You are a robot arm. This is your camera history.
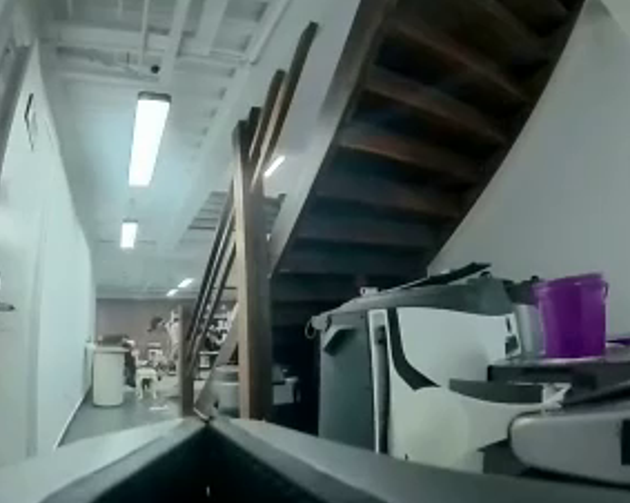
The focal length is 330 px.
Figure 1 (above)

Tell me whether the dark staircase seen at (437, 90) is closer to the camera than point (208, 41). no
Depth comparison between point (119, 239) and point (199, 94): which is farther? point (119, 239)
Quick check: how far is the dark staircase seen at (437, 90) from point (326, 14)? 0.67 meters
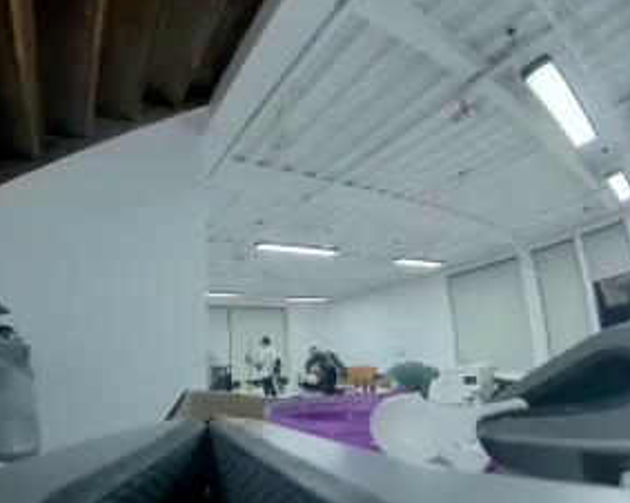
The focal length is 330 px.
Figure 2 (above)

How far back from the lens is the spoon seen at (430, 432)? 0.19 meters
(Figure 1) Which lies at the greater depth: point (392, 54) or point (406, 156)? point (406, 156)
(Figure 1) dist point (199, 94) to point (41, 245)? 1.48 meters
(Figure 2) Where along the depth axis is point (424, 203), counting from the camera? 3.97 meters
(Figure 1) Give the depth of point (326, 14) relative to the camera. 1.46 meters
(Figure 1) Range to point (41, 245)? 1.38 meters
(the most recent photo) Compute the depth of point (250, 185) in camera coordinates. 2.95 meters
